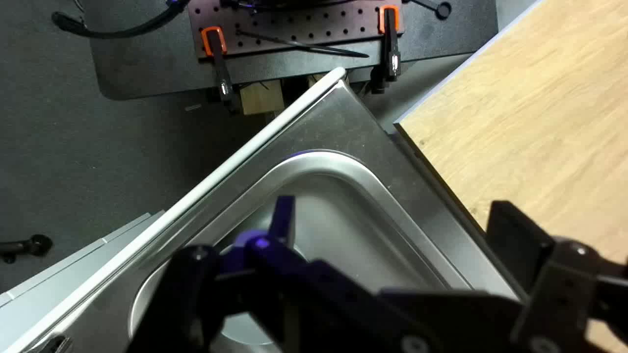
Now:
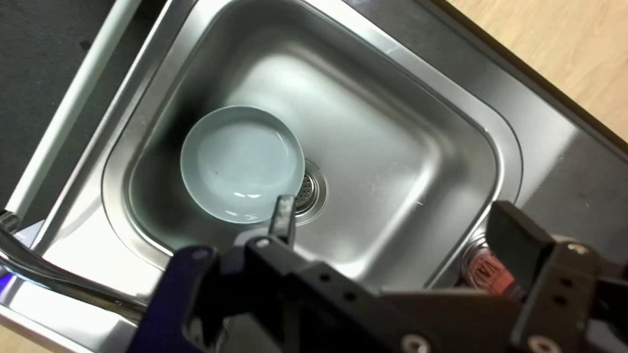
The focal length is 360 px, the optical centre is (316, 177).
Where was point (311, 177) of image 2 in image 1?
hidden
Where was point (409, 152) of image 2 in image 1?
hidden
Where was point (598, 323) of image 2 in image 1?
on the gripper
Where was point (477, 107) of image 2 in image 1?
hidden
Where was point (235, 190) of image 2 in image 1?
hidden
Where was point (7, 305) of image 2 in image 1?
out of view
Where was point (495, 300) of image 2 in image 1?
on the gripper
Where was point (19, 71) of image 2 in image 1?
[33, 86]
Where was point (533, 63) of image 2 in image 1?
hidden
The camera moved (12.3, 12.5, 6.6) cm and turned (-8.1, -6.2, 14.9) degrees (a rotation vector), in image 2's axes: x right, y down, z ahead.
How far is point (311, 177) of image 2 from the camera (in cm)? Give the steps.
In image 1: hidden, so can't triangulate
Depth ≈ 60.4 cm
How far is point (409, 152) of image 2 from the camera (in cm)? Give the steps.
In image 1: hidden, so can't triangulate
Depth ≈ 59.9 cm
